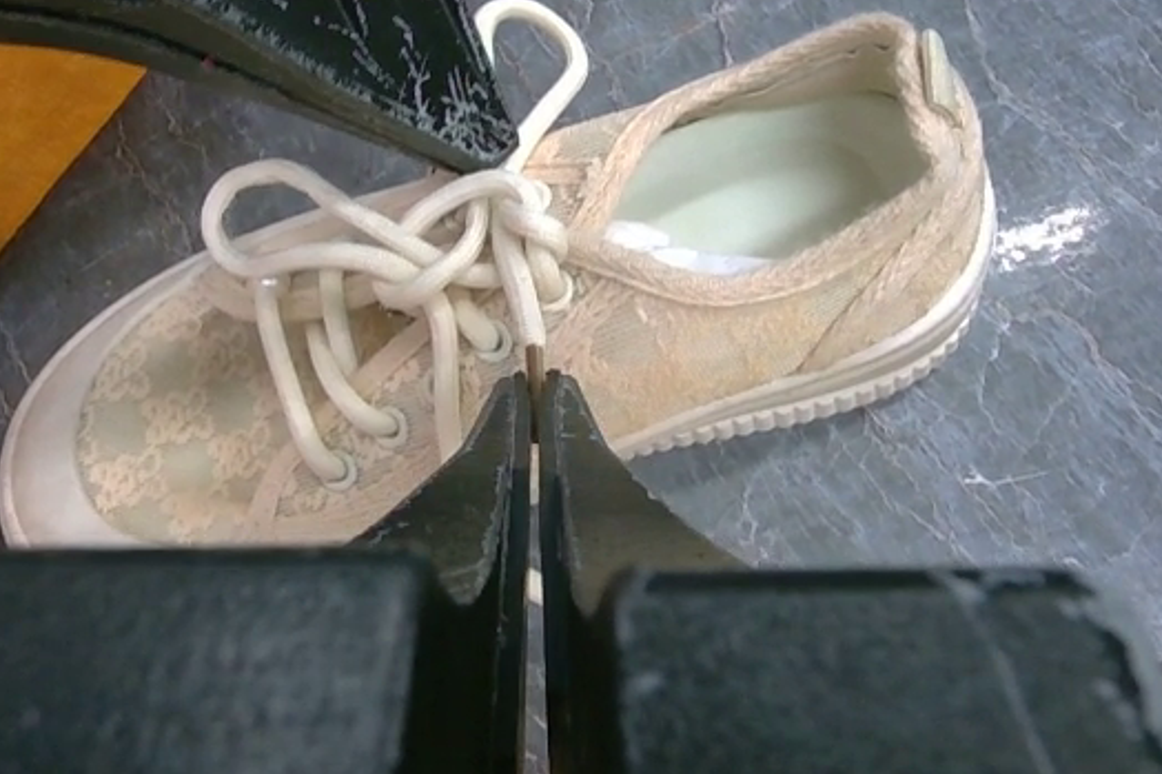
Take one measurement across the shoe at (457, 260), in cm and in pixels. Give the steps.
True size ≈ 21.4 cm
Opposite edges: (46, 366), (979, 127)
Size in pixels = √((979 - 46)² + (366 - 127)²) = 963 px
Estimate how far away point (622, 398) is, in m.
0.173
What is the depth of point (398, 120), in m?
0.157
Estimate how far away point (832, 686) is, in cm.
3.1
